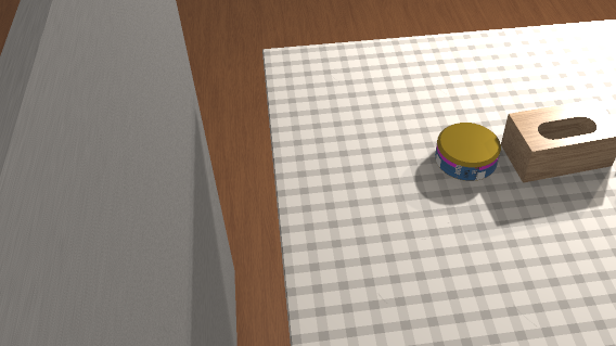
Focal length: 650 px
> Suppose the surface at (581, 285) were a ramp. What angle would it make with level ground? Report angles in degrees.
0 degrees
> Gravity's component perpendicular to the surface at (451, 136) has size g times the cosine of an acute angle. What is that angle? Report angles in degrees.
0 degrees
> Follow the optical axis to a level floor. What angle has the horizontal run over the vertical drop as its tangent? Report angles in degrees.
43 degrees
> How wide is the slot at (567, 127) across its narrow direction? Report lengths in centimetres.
3.4 cm
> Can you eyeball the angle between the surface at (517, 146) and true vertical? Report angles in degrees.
0 degrees
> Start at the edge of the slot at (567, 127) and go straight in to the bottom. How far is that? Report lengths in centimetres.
3.4 cm
